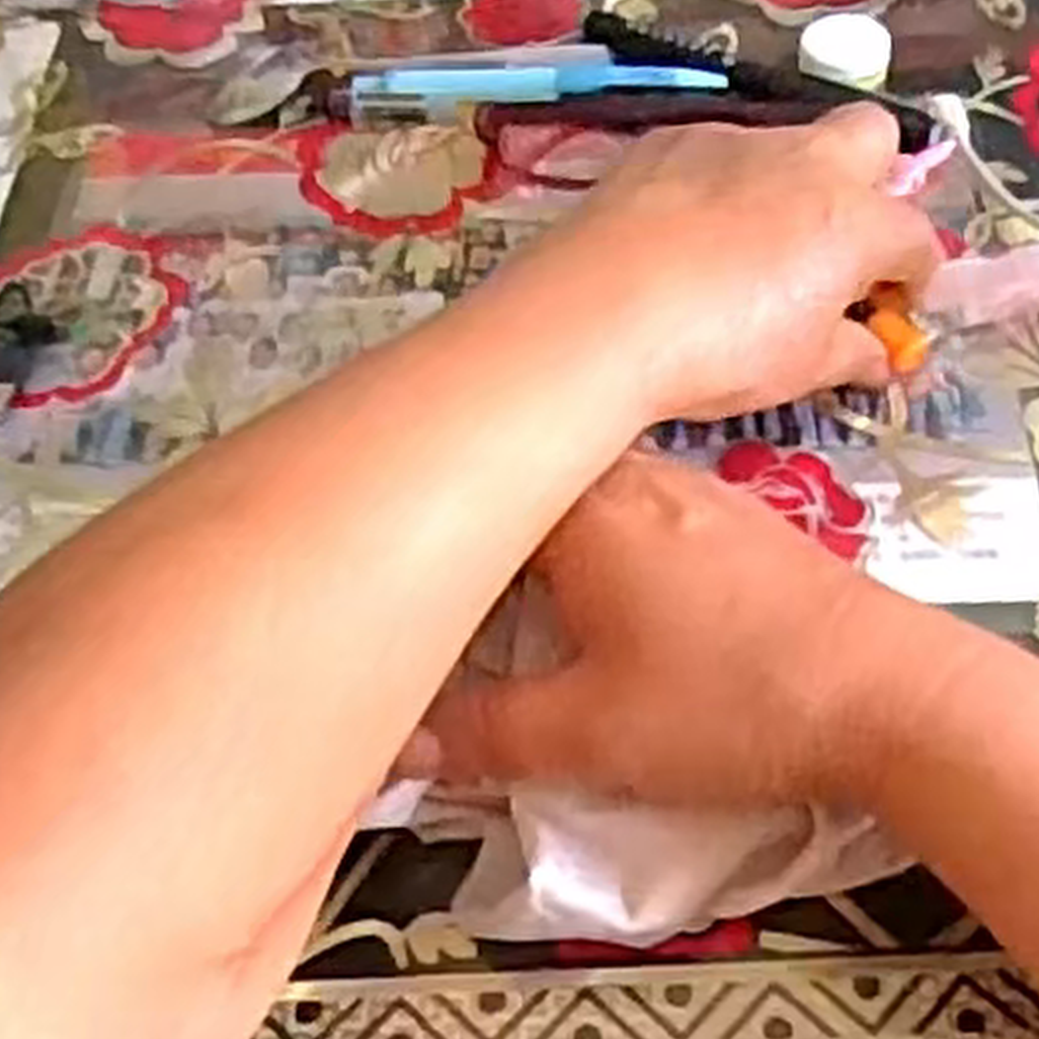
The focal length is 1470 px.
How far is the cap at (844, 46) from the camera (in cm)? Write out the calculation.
Endpoints: (797, 51), (892, 51)
Physical size: about 3.4 cm
Apparent size = 892 - 797 = 95 px
Depth = focal length * physical size / apparent size = 1470 * 3.4 / 95 = 52.6 cm
